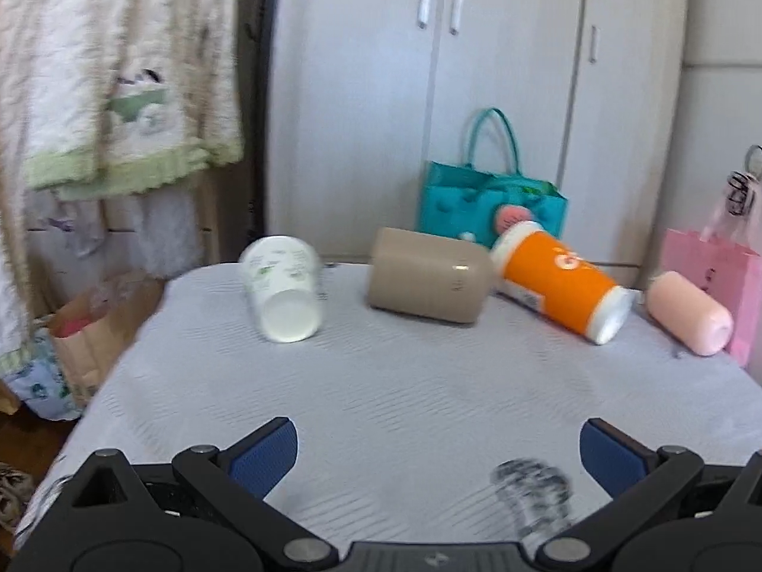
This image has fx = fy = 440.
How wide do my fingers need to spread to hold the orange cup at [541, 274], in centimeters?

7

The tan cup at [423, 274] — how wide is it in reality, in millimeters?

72

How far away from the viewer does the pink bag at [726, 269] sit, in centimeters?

81

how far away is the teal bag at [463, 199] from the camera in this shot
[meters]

0.81

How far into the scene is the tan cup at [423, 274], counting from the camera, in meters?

0.38

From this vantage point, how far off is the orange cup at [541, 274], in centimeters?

42

